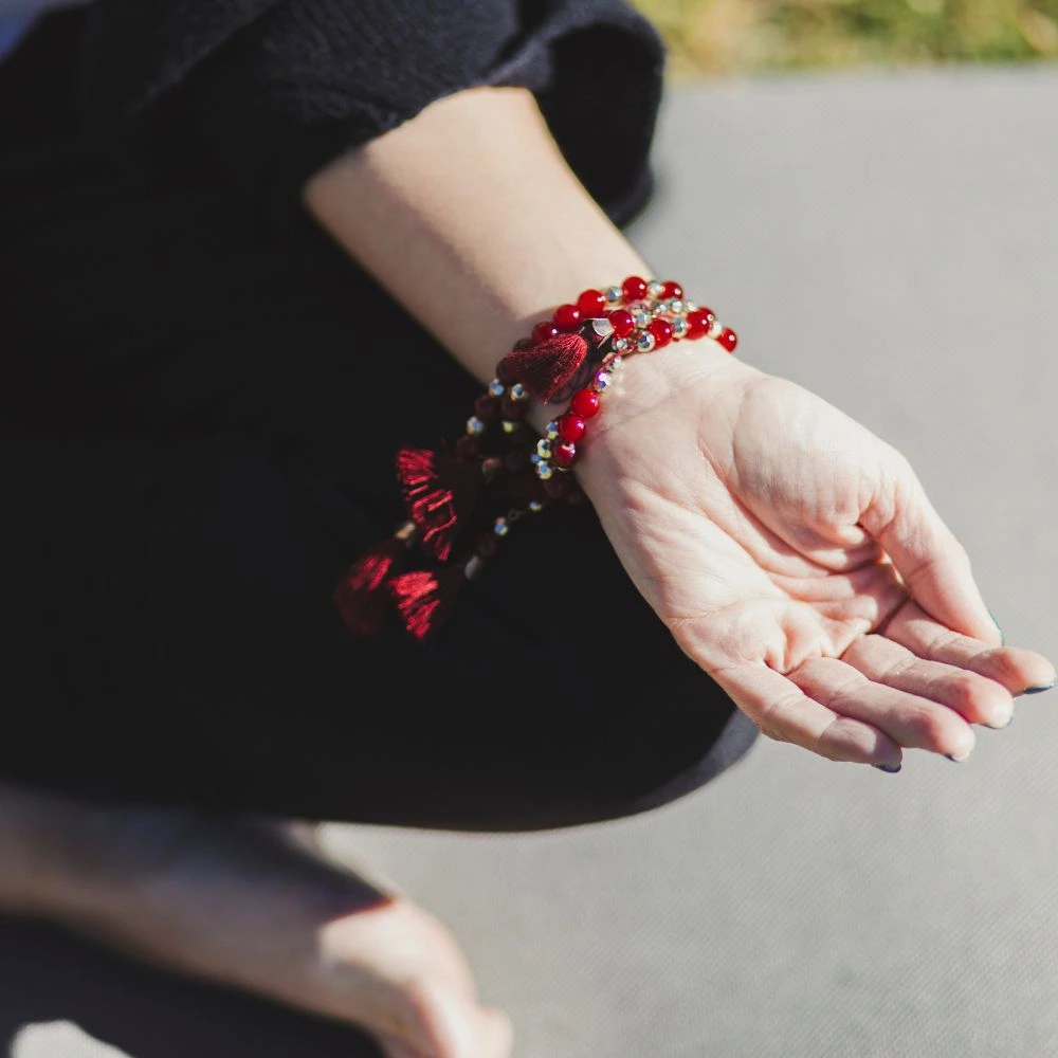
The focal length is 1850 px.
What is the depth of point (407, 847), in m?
0.744
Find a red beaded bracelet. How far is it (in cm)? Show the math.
Position in the image: (510, 454)
Edges: (351, 628), (666, 283)
Span in the image = √((666 − 351)² + (628 − 283)²) = 467 px
Actual span ≈ 15.4 cm
Depth = focal length × actual span ÷ span in the image = 1850 × 15.4 ÷ 467 = 61.0 cm
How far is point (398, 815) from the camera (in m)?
0.645
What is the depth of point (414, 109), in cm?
62.1
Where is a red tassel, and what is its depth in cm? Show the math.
Position in the image: (437, 494)
Edges: (427, 449), (447, 558)
Span in the image = √((447 − 427)² + (558 − 449)²) = 111 px
Actual span ≈ 3.6 cm
Depth = focal length × actual span ÷ span in the image = 1850 × 3.6 ÷ 111 = 60.0 cm
